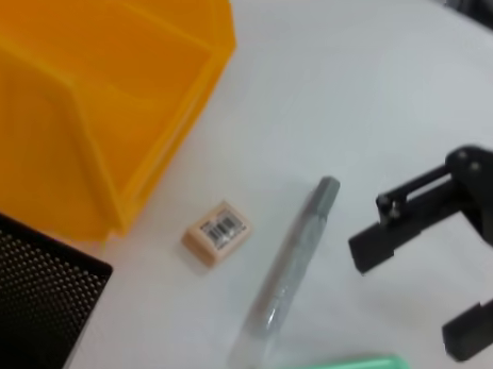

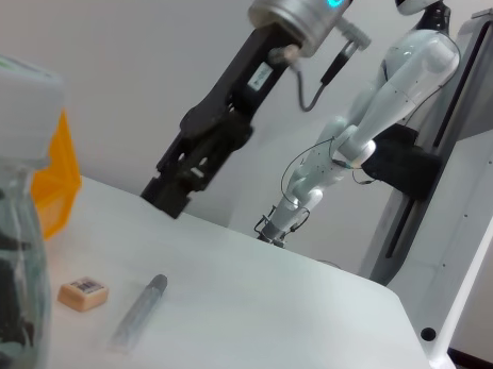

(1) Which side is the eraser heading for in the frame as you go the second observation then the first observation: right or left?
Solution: right
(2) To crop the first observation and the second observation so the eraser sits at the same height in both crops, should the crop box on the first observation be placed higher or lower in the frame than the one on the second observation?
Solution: higher
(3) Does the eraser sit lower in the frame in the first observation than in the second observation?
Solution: no
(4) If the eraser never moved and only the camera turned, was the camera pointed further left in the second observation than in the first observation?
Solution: no
